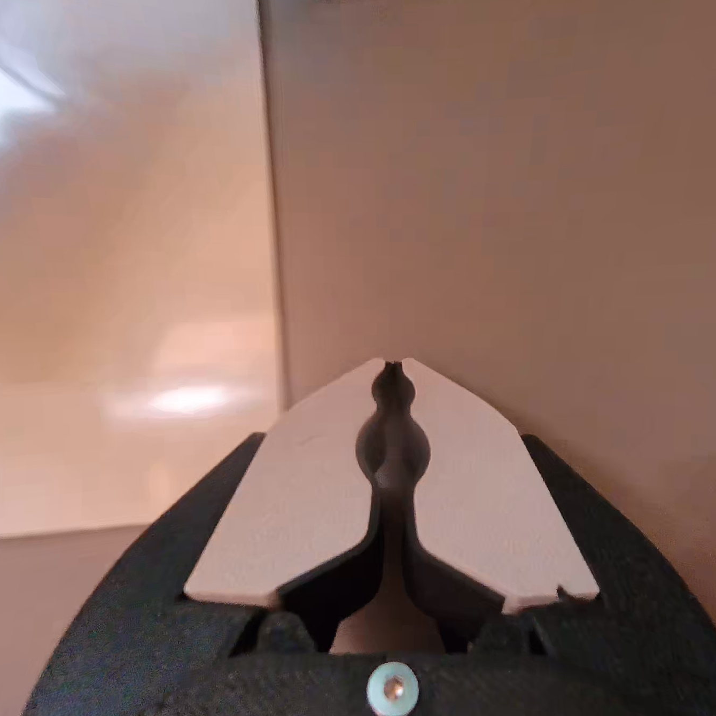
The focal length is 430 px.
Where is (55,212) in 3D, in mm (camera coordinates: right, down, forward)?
(-112, -53, 181)

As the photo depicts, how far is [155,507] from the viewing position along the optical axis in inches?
5.94

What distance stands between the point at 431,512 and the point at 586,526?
0.089ft

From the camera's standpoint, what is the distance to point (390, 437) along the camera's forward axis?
0.465ft

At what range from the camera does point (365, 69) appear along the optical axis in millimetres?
171

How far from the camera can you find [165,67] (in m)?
0.185

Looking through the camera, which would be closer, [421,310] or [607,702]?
[607,702]

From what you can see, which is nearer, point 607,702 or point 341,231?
point 607,702

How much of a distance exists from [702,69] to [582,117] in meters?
0.044

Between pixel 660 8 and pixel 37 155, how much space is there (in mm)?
238

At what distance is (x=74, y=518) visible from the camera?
15.5 cm

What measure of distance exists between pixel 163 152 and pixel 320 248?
2.88 inches

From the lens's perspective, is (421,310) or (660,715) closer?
(660,715)

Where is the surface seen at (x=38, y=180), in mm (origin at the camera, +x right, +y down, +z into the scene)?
(-120, -66, 185)

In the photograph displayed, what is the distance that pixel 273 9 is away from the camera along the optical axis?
18.3 centimetres

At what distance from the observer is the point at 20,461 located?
0.535 ft

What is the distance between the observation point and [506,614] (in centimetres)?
5.7
